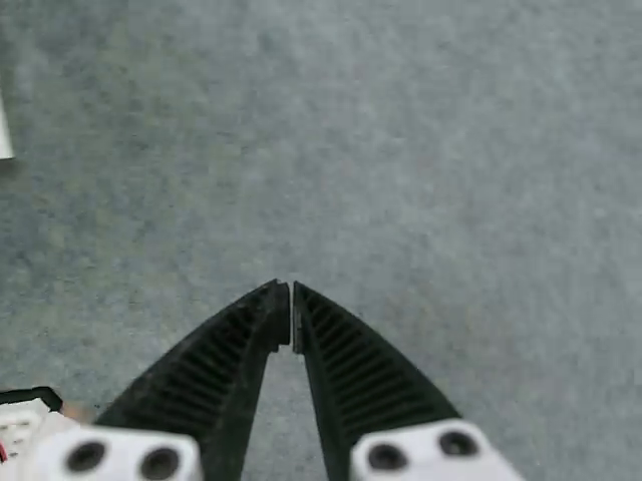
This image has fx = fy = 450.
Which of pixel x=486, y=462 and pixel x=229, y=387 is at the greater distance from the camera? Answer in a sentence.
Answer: Of pixel x=486, y=462 and pixel x=229, y=387, the camera is farther from pixel x=229, y=387.
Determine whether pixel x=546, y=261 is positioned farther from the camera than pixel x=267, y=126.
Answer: Yes.
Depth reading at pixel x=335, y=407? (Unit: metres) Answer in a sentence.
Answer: The estimated depth of pixel x=335, y=407 from the camera is 0.088 metres.
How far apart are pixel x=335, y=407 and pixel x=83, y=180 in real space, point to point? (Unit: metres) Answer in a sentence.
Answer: The vector from pixel x=335, y=407 to pixel x=83, y=180 has a length of 0.210 metres.
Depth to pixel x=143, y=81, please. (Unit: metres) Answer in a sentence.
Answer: The z-distance from the camera to pixel x=143, y=81 is 0.246 metres.
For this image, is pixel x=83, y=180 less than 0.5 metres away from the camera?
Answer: Yes.
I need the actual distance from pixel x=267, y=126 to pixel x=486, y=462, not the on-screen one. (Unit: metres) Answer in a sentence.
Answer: A straight line from pixel x=267, y=126 to pixel x=486, y=462 would be 0.227 metres long.
